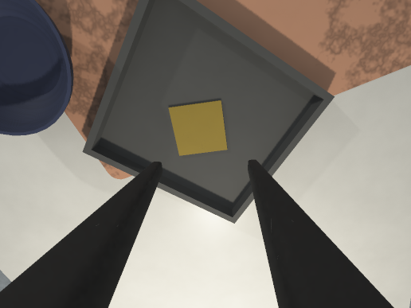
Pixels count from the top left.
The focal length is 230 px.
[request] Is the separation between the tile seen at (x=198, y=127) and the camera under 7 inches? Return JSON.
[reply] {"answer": false}
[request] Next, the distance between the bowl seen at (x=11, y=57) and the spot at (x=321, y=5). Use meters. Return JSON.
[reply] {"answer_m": 0.295}
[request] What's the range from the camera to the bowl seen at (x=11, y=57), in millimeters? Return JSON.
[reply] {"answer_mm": 230}
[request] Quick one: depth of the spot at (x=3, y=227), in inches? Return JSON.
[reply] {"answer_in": 12.8}
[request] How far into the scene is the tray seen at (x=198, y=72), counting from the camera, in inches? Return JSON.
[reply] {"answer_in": 9.0}
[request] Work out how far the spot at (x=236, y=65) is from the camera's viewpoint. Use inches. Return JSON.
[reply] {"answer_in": 8.8}
